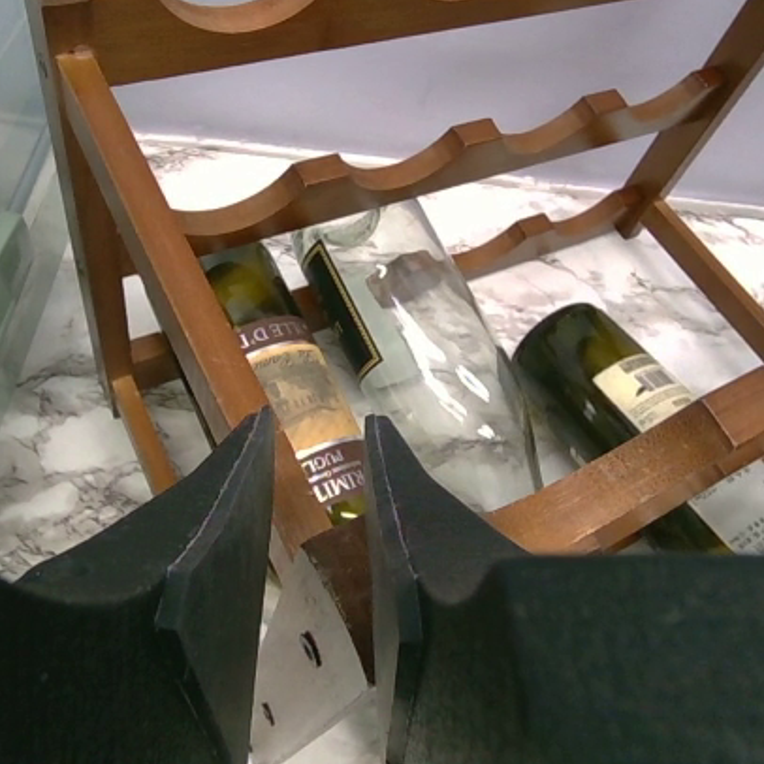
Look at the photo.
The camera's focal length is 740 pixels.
<question>To slide the wine bottle at (603, 390) away from the centre of the photo, which side of it should you push on, right or left? Answer in JSON.</question>
<answer>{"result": "left"}</answer>
<question>When adding a border on one side to centre the wine bottle at (603, 390), which side gets the border, left or right? Answer in JSON.</question>
<answer>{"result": "right"}</answer>
<question>On which side should I place a label so it stays clear of the rack at (110, 29), right or left? Answer in JSON.</question>
<answer>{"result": "right"}</answer>
